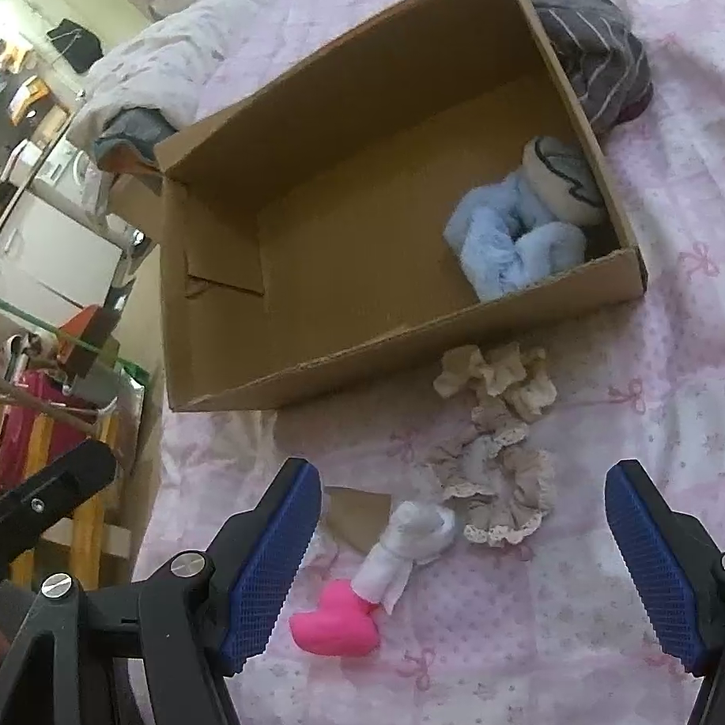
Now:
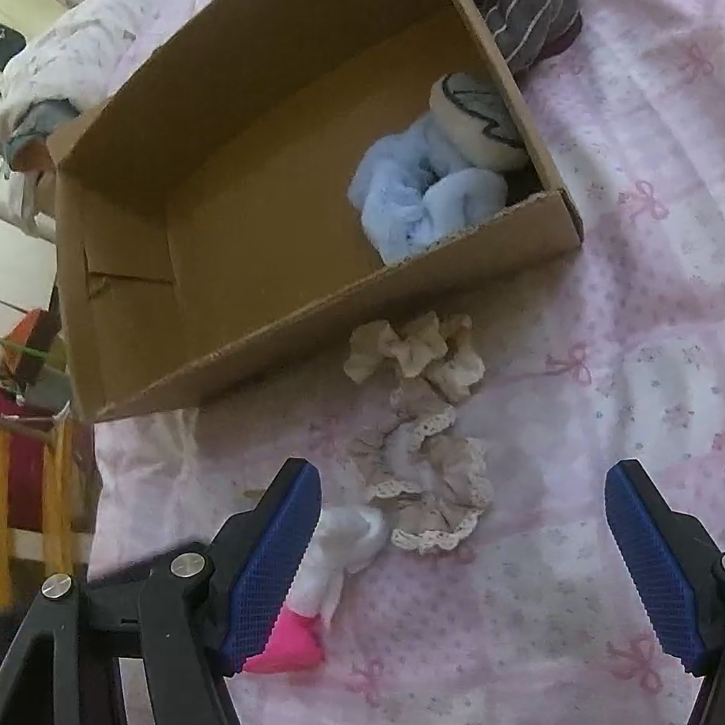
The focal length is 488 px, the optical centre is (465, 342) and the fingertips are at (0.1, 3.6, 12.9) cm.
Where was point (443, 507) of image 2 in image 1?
[513, 507]
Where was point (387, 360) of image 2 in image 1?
[472, 381]
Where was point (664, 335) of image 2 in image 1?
[709, 375]
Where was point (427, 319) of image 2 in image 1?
[509, 348]
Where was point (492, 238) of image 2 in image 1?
[572, 285]
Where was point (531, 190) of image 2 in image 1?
[611, 247]
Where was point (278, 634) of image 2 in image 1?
[336, 620]
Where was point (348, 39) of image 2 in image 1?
[447, 92]
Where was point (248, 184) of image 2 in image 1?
[345, 213]
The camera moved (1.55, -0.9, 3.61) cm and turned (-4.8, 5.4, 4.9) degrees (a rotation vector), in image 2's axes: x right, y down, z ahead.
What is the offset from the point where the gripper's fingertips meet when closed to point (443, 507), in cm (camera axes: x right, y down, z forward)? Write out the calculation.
Match in image 1: (513, 507)
Lens distortion: small
Corrected for the turn = (513, 507) rotated by (4.8, -5.4, -4.9) degrees = (478, 459)
Shift in y = 459 - 507 = -48 px
Pixels from centre = 459 - 342 = 117 px
Depth = (focal length * move down - pixels from centre * move ahead) / shift = (488 * (-0.9) - 117 * 3.61) / (-48) = (-439.2 - 422.37) / (-48) = -861.57 / (-48) = 17.9 cm
Right of the camera ≈ -0.8 cm
Down from the camera ≈ 6.3 cm
Offset = (right, down, depth) - fingertips = (-0.8, 6.3, 17.9) - (0.1, 3.6, 12.9) = (-0.9, 2.7, 5.0) cm
Between the fingers? no
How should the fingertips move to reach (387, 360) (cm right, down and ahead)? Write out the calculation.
Match in image 1: (472, 381)
Lens distortion: small
Corrected for the turn = (472, 381) rotated by (4.8, -5.4, -4.9) degrees = (428, 341)
Shift in x = 428 - 387 = 41 px
Pixels from centre = 428 - 465 = -37 px
Depth = (focal length * move right - pixels from centre * move ahead) / shift = (488 * 1.55 - (-37) * 3.61) / 41 = (756.4 - (-133.57)) / 41 = 889.97 / 41 = 21.7 cm
Right of the camera = (x - centre x) * depth / focal length = (387 - 465) * 21.7 / 488 = -3.5 cm
Down from the camera = (y - centre y) * depth / focal length = (360 - 342) * 21.7 / 488 = 0.8 cm
Offset = (right, down, depth) - fingertips = (-3.5, 0.8, 21.7) - (0.1, 3.6, 12.9) = (-3.6, -2.8, 8.8) cm
Between the fingers? no
